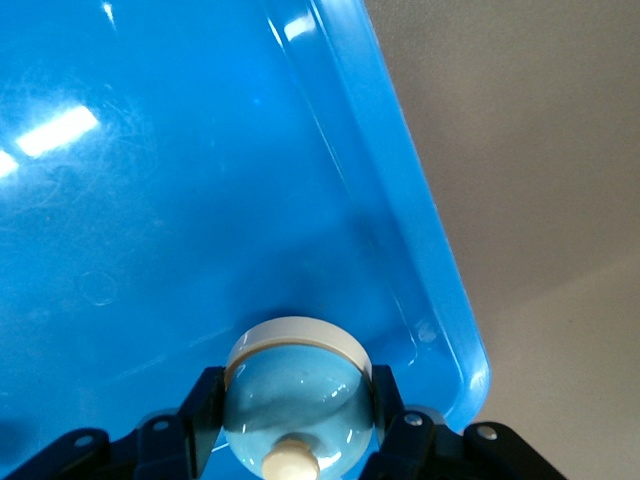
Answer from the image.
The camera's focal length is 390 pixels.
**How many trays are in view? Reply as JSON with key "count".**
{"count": 1}

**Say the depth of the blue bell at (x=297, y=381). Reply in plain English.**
133 mm from the camera.

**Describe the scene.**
A shiny blue tray with a raised rim and rounded corner rests on a plain brownish-grey surface. At the bottom, black gripper fingers sit on either side of a light blue dome with a cream rim and knob. Bright light reflections show on the tray.

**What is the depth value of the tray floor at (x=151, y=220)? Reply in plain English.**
Maybe 156 mm.

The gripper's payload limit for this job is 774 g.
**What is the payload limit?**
The payload limit is 774 g.

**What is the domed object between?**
The domed object is between the two black gripper fingers.

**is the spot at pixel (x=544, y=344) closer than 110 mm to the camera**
no

